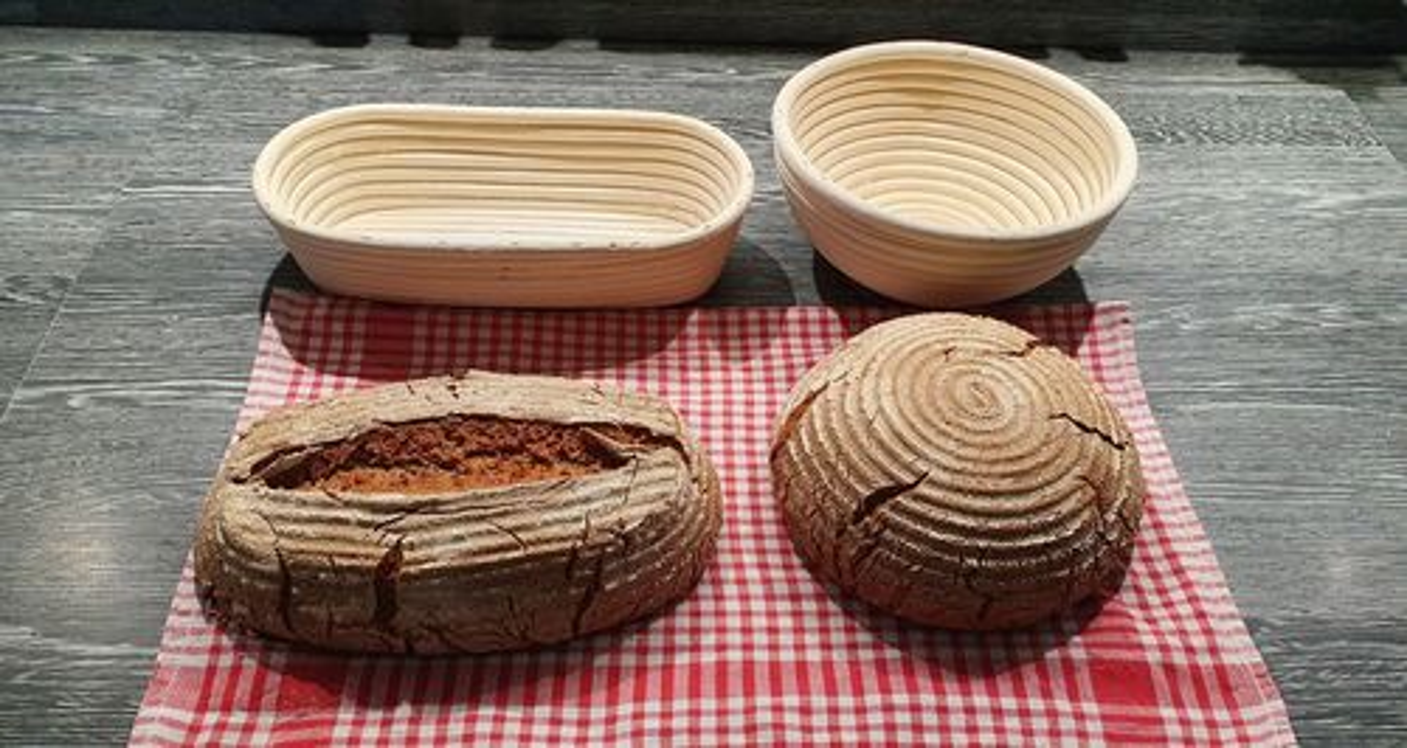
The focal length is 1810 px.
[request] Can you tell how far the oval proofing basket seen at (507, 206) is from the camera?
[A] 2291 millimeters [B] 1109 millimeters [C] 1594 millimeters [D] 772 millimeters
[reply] B
